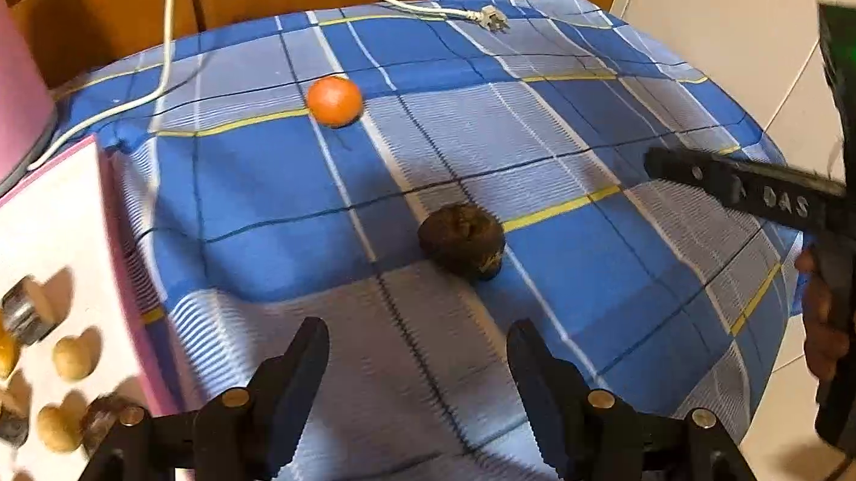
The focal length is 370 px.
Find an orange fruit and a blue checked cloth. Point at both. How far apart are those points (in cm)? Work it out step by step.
Orange fruit: at (333, 98), depth ≈ 25.0 cm
Blue checked cloth: at (263, 218), depth ≈ 21.1 cm
Difference in the image plane ≈ 9.2 cm
Depth difference = 25.0 − 21.1 = 3.9 cm
Distance = √(difference in the image plane² + depth difference²) = √(9.2² + 3.9²) = 10.0 cm
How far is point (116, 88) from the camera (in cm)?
27.2
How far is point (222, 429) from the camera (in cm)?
6.2
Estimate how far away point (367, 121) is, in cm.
28.1
